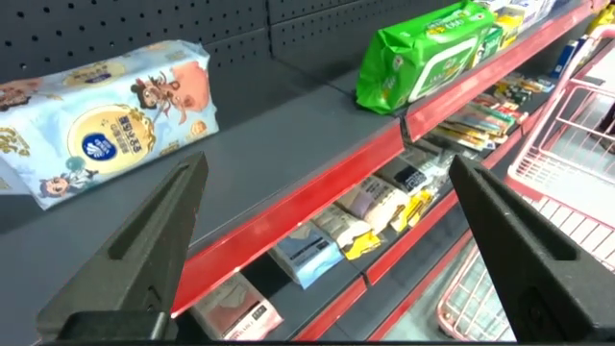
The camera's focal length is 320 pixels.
Please compute the straight-line distance between the matching pack at (106, 121) and pixel (214, 15). Tell me briefly. The direct distance between the matching pack at (106, 121) and pixel (214, 15) works out to 296 mm.
What depth would a depth sensor at the camera report for the matching pack at (106, 121)? Tell me briefly. The estimated depth of the matching pack at (106, 121) from the camera is 321 mm.
I want to know how far the green wipes pack at (429, 53) is from the camera. Tell me briefly. In camera coordinates, the green wipes pack at (429, 53) has a depth of 380 mm.
i need the depth for pixel (214, 272)
Tell me briefly. Pixel (214, 272) is at a depth of 307 mm.
Measure how far the green wipes pack at (429, 53) and pixel (349, 80) are from each other. Tell me briefly. Pixel (349, 80) lies at a distance from the green wipes pack at (429, 53) of about 173 mm.
What's the range from the camera to pixel (349, 80)? Tell me briefly. Seen from the camera, pixel (349, 80) lies at a depth of 534 mm.
Distance of pixel (389, 227) from the lens? Tell me briefly. The range from the camera to pixel (389, 227) is 822 mm.
